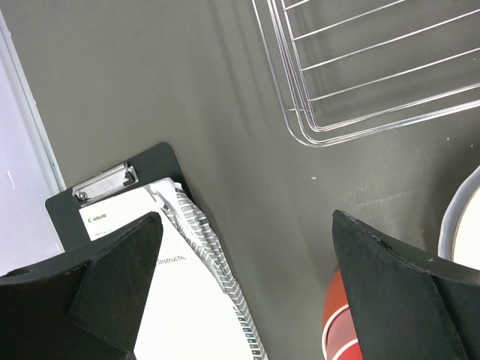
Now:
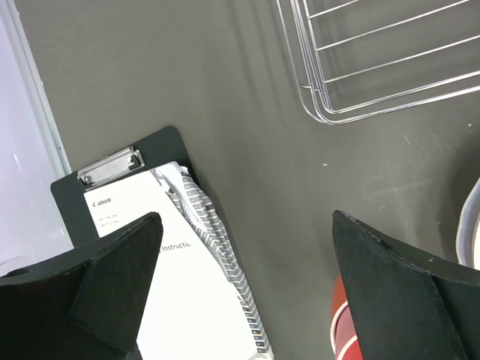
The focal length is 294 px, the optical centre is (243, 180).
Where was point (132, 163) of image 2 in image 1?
[126, 179]
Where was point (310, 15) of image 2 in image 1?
[294, 37]
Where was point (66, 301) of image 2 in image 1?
on the gripper
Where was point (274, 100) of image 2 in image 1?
[263, 116]
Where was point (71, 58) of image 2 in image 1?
[64, 78]
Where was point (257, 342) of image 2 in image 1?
[253, 350]
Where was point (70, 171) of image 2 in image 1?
[64, 187]
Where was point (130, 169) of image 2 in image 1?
[125, 185]
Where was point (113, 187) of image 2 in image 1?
[108, 203]
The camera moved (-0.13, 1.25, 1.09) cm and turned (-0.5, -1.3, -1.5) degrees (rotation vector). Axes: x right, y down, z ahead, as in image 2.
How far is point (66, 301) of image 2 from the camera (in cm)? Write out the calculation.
Match in image 1: it moves with the camera, so can't triangulate
Depth: about 7.1 cm
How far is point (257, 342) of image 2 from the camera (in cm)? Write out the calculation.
Match in image 1: (253, 350)
Lens distortion: small
With the camera's turn undone = (253, 350) rotated by (0.5, 1.3, 1.5) degrees = (255, 347)
Shift in y = 347 - 342 = 5 px, too small to triangulate
Depth: about 33.4 cm
